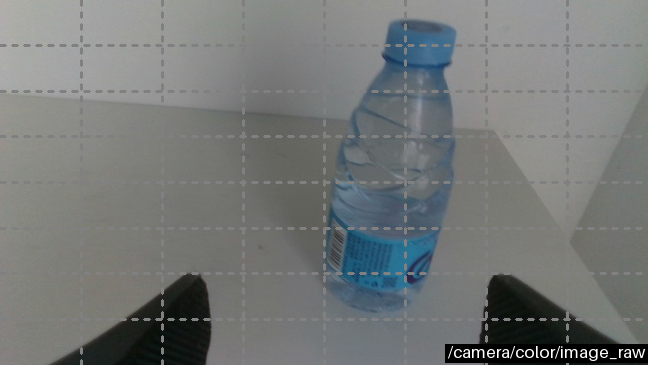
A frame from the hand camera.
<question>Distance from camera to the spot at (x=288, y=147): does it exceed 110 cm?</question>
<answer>no</answer>
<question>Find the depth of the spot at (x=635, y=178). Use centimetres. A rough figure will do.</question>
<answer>48 cm</answer>
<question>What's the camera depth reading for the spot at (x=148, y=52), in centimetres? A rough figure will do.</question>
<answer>47 cm</answer>
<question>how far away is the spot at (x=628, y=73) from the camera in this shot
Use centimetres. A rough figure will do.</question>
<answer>46 cm</answer>
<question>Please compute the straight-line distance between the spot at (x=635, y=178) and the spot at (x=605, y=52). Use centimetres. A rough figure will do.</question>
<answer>14 cm</answer>
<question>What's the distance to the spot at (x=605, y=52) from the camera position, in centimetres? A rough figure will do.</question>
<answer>45 cm</answer>
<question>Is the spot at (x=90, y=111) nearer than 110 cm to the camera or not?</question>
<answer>yes</answer>
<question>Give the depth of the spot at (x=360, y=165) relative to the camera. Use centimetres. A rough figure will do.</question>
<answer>23 cm</answer>
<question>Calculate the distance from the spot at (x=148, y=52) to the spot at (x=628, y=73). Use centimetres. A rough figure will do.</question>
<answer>49 cm</answer>
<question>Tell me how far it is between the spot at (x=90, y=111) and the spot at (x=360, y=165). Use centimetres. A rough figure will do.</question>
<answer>36 cm</answer>
